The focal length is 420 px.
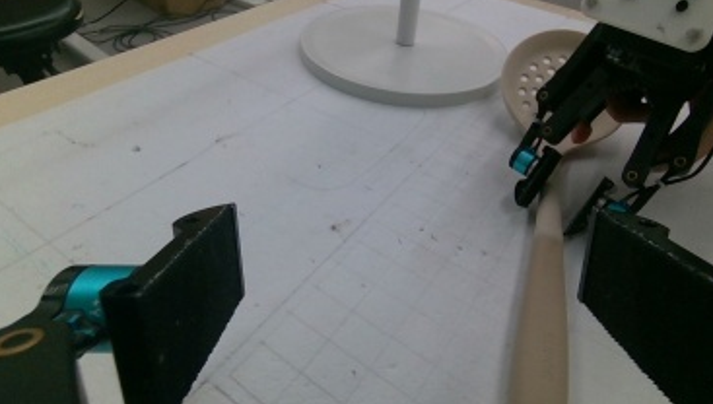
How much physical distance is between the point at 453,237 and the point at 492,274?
0.106 ft

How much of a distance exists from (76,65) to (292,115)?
160.9 cm

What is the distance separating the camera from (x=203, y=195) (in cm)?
26.8

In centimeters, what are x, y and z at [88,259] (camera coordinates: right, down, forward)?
(-14.2, 3.0, 22.7)

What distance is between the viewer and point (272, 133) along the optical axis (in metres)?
0.32

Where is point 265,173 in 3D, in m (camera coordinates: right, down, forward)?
(-0.061, -0.019, 0.286)

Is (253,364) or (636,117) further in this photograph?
(636,117)

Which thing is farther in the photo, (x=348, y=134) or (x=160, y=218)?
(x=348, y=134)

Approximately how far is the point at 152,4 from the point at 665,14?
233.8cm

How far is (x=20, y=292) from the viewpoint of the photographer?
210 mm

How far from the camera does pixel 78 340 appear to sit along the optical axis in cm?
6.8

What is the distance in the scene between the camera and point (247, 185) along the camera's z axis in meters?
0.28

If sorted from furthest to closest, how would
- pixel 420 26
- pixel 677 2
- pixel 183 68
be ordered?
pixel 420 26 → pixel 183 68 → pixel 677 2

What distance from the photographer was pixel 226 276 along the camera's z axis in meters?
0.09

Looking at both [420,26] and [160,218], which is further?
[420,26]

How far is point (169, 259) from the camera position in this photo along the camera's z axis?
73 mm

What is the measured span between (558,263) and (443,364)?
8.9 cm

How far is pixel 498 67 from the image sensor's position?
0.40 metres

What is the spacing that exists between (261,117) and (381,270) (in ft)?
0.56

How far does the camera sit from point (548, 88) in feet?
0.87

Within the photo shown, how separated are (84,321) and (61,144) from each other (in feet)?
0.92

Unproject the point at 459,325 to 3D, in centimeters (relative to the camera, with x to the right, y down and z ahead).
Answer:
(5.2, 6.2, 21.0)

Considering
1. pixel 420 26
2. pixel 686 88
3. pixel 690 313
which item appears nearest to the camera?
pixel 690 313
